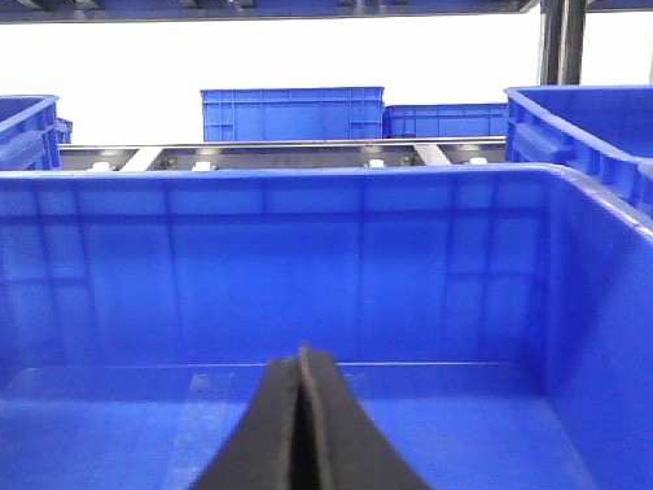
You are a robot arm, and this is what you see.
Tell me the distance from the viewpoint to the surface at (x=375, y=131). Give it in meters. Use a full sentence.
The distance from the camera to the surface at (x=375, y=131) is 1.54m.

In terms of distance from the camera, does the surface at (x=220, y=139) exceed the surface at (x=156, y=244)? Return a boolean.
True

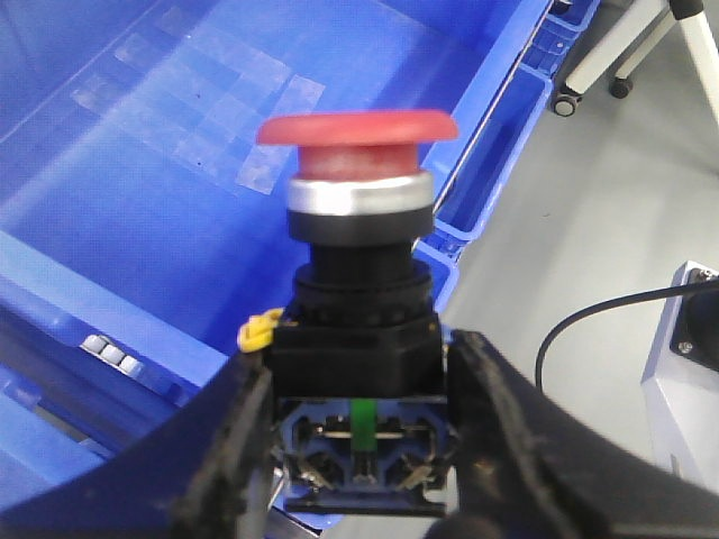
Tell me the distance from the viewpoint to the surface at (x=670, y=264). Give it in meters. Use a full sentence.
The distance from the camera to the surface at (x=670, y=264) is 1.45m.

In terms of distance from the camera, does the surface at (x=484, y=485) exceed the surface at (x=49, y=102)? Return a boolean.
False

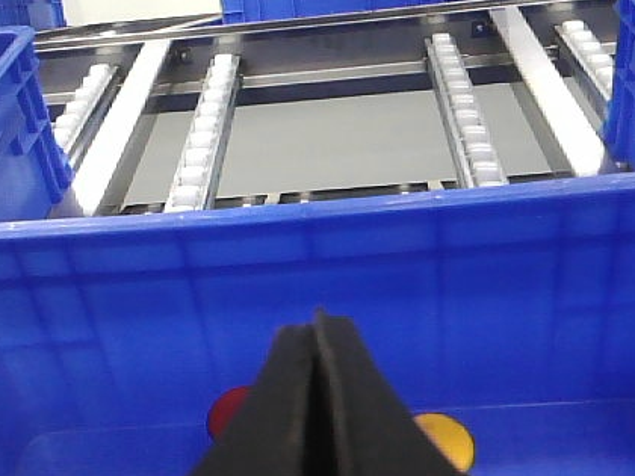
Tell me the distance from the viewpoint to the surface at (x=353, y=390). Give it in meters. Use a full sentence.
The distance from the camera to the surface at (x=353, y=390) is 0.09m.

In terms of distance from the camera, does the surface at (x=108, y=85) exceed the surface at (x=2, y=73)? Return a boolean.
True

